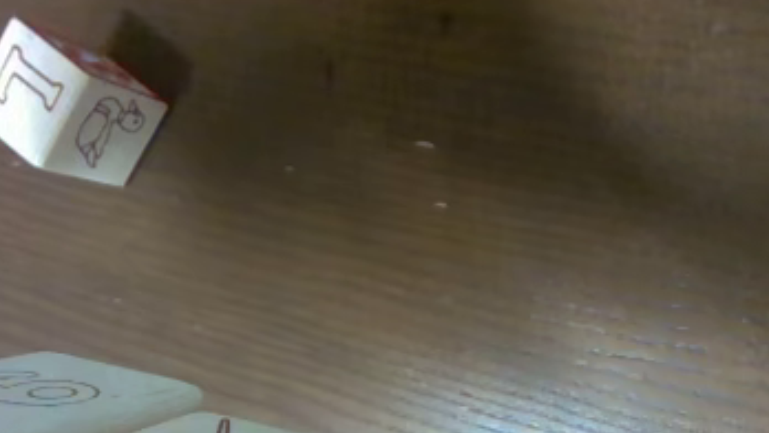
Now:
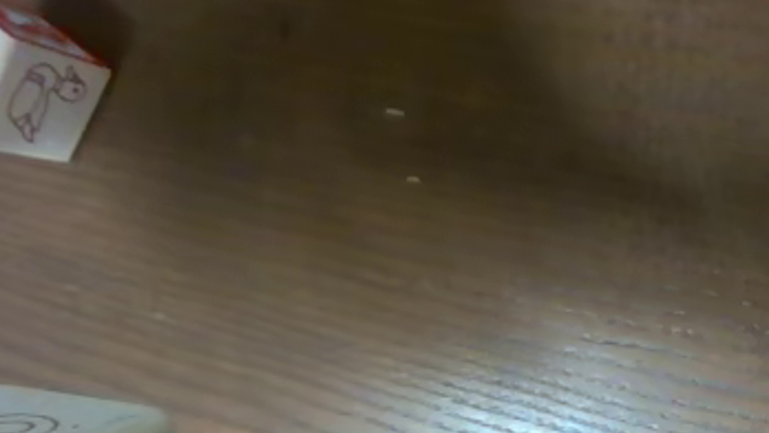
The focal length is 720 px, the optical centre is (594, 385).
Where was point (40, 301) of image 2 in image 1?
[88, 313]
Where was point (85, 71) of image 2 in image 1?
[145, 105]
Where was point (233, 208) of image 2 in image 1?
[272, 229]
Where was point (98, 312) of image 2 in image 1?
[141, 324]
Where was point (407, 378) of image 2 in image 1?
[428, 388]
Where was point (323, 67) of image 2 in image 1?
[361, 103]
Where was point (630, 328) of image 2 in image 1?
[637, 342]
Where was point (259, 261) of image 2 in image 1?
[294, 278]
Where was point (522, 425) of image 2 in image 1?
out of view
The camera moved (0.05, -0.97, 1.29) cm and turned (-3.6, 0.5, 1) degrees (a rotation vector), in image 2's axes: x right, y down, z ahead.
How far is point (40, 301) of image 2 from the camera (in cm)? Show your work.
Match in image 1: (88, 313)
Lens distortion: small
Corrected for the turn = (88, 313) rotated by (3.6, -0.5, -1) degrees = (73, 275)
Disparity in x = 73 - 40 = 33 px
Pixels from centre = 73 - 594 = -521 px
Depth = (focal length · move right - pixels from centre · move ahead) / disparity = (720 · 0.05 - (-521) · 1.29) / 33 = (36 - (-672.09)) / 33 = 708.09 / 33 = 21.5 cm
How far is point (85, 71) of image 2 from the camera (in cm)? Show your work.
Match in image 1: (145, 105)
Lens distortion: too large to triangulate
Estimated depth ≈ 19.2 cm
